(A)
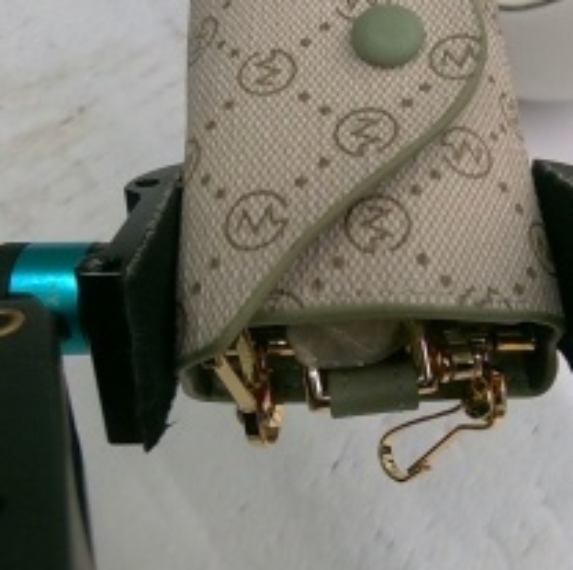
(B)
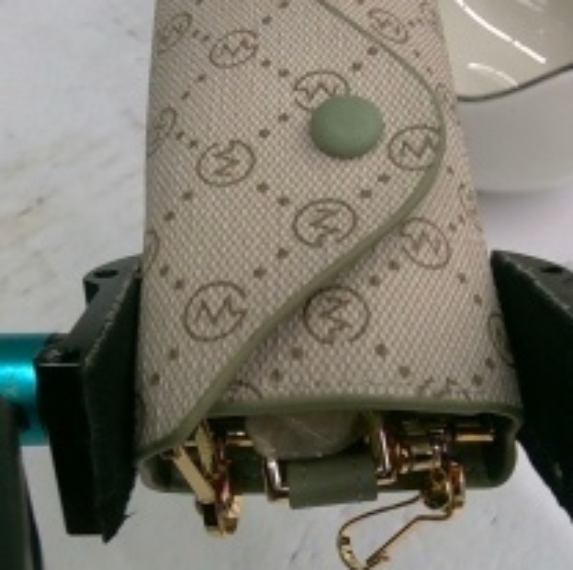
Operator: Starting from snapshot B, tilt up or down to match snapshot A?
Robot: down
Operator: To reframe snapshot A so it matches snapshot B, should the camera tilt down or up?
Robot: up
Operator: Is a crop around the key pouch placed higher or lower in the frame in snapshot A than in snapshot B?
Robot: higher
